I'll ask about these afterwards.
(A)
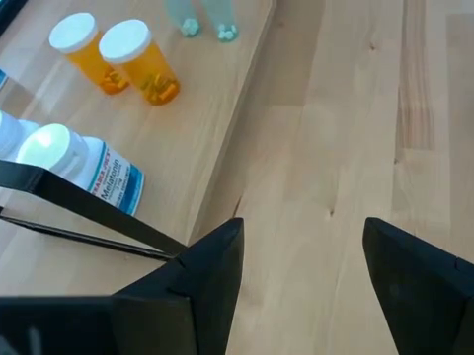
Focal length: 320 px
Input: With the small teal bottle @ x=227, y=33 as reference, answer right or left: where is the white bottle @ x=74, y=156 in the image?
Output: left
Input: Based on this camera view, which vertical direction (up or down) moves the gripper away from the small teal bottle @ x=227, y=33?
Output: down
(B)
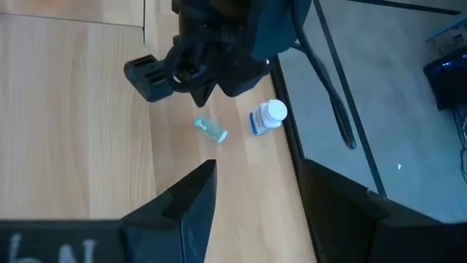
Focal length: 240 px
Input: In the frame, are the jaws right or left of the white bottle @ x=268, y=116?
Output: left
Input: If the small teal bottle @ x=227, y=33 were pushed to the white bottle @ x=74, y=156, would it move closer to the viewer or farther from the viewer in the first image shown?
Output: closer
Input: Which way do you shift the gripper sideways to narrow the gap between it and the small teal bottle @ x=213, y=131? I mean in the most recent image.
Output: left
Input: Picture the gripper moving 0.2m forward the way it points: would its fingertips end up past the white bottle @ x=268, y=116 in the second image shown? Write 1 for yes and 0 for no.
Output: 0
